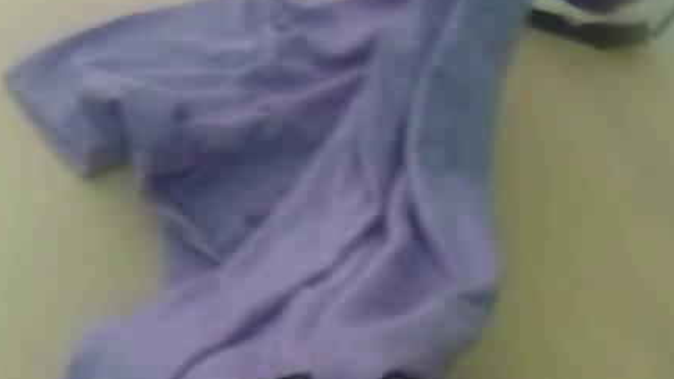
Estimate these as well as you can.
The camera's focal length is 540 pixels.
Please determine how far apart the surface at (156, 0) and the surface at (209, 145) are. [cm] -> 16.7 cm
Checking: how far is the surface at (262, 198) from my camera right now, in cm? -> 30.5 cm
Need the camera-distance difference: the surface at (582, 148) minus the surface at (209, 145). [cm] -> 14.0 cm
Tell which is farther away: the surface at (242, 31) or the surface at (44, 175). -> the surface at (242, 31)
